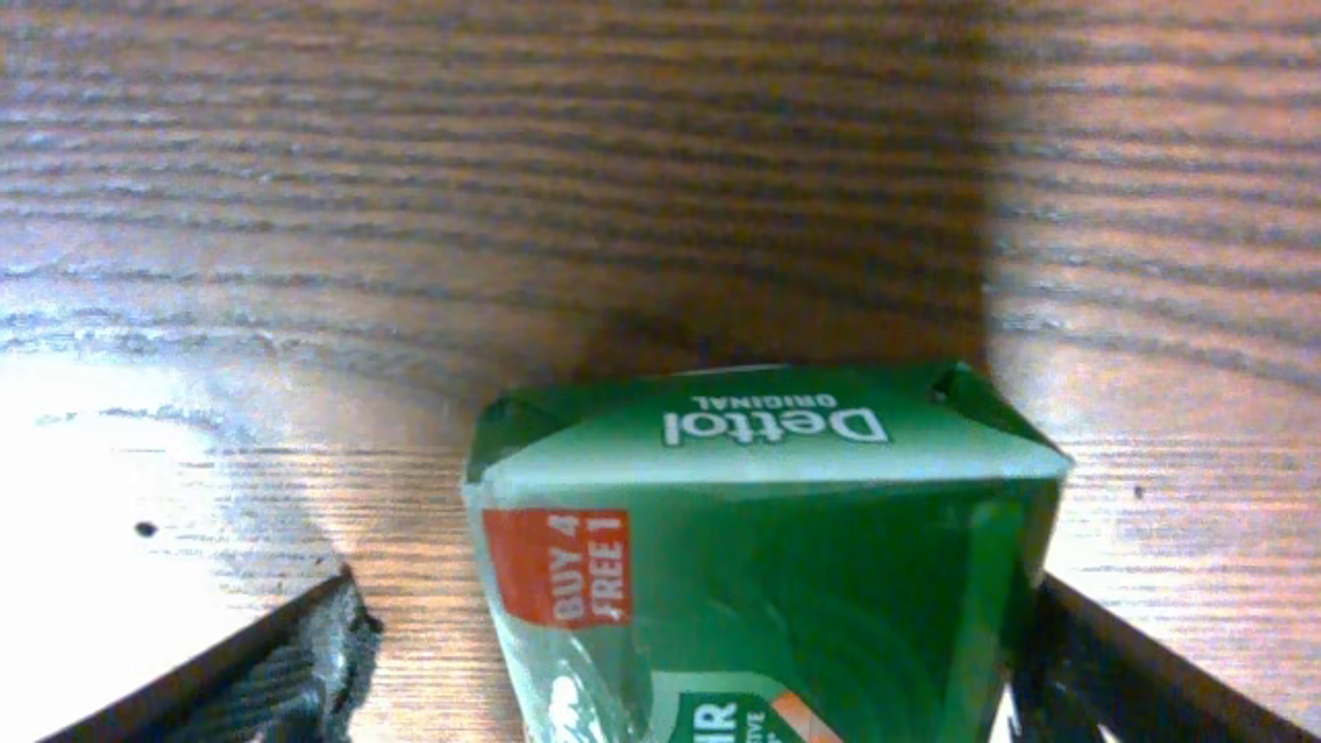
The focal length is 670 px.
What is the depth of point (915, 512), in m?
0.057
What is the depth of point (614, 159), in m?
0.072
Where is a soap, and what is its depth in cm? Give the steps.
Location: (764, 527)
Edge pixels: (477, 552), (1043, 552)
Apparent size = 1043 - 477 = 566 px
True size ≈ 5.1 cm
Depth = focal length · true size / apparent size = 670 · 5.1 / 566 = 6.0 cm
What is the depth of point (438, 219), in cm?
7.4
